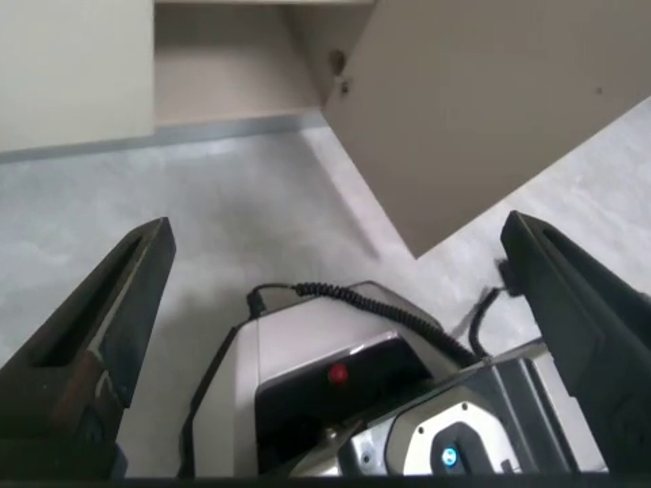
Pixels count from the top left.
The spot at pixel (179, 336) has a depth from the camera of 87.2cm.
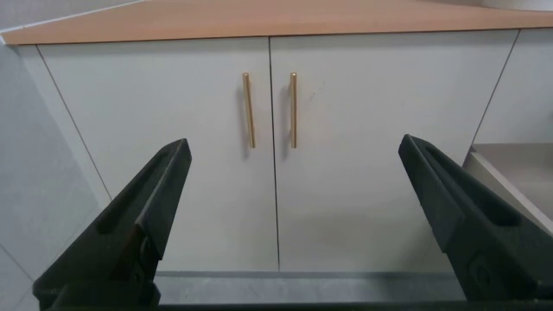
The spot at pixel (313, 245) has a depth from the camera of 78.0cm.
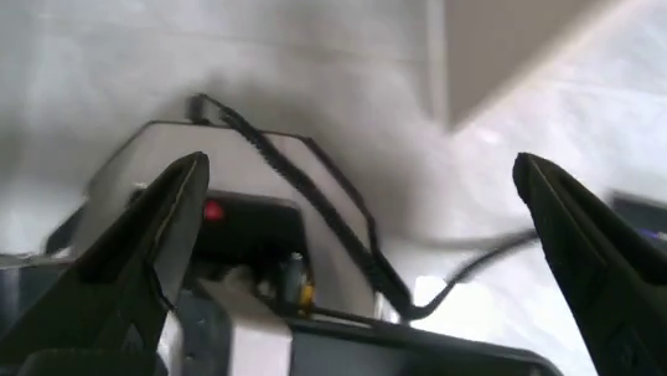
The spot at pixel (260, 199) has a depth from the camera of 59.2cm.
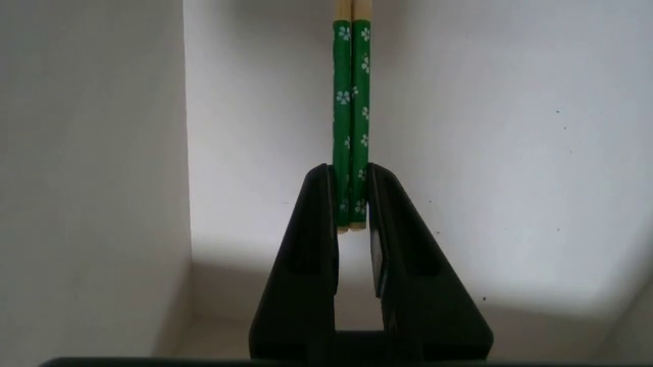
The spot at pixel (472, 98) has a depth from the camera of 20.3cm.
